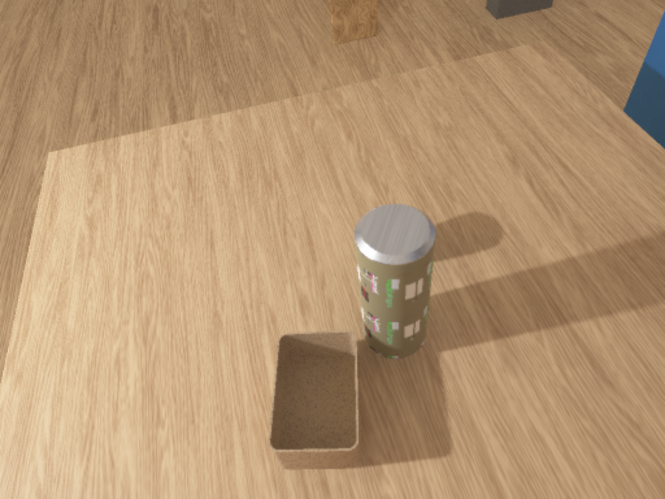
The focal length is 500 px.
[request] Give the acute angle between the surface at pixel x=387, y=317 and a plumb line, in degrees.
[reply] 0 degrees
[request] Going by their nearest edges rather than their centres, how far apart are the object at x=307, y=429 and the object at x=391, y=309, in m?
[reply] 0.013 m
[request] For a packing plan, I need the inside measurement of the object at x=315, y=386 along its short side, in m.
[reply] 0.059 m
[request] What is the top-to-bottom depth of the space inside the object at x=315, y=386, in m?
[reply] 0.038 m
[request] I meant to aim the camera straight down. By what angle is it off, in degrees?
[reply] 40 degrees
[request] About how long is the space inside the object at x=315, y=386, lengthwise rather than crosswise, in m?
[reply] 0.088 m
